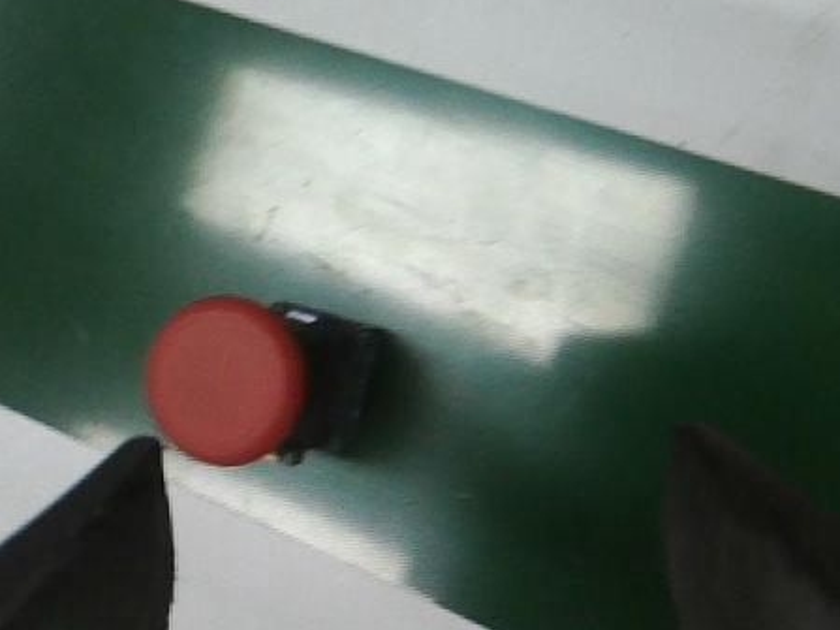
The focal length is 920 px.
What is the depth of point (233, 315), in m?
0.203
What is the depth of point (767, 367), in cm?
25.0
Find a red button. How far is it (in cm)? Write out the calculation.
Location: (224, 378)
Endpoints: (224, 298), (224, 465)
Apparent size = 465 - 298 = 167 px
Real size ≈ 3.6 cm
Depth = focal length · real size / apparent size = 920 · 3.6 / 167 = 19.8 cm
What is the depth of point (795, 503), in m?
0.094
